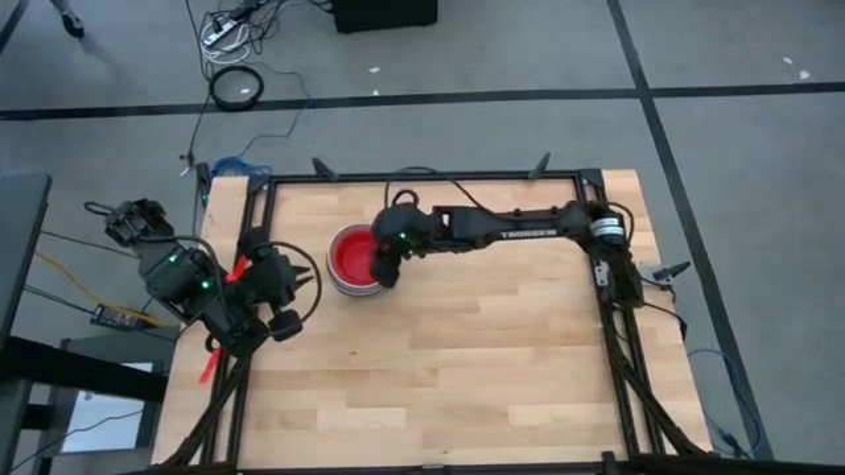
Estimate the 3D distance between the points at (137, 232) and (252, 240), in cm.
15.5
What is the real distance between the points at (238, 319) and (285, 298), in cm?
12.8
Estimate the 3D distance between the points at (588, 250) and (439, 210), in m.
0.26
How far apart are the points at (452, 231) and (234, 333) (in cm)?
37.4
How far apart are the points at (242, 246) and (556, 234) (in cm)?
52.4
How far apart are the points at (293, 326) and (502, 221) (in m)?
0.38
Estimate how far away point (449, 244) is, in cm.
72.0
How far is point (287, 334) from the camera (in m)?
0.65
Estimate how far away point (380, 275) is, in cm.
80.1
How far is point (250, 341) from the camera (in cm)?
56.9
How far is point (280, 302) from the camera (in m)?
0.67
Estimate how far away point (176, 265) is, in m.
0.53
